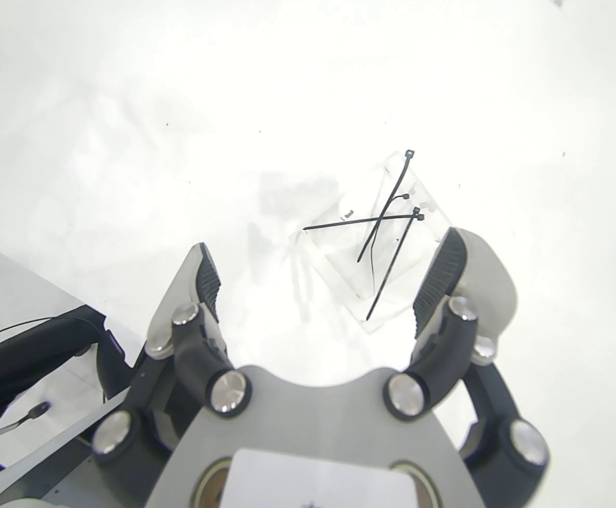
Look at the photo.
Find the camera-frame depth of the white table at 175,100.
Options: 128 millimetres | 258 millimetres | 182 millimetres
182 millimetres

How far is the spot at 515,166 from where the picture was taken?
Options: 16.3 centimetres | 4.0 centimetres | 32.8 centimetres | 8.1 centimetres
16.3 centimetres

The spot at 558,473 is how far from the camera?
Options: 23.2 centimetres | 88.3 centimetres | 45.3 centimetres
23.2 centimetres

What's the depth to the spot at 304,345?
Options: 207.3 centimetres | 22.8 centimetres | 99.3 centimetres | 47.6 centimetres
22.8 centimetres

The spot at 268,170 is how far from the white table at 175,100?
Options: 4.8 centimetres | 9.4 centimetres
9.4 centimetres

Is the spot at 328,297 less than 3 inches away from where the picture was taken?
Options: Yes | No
No

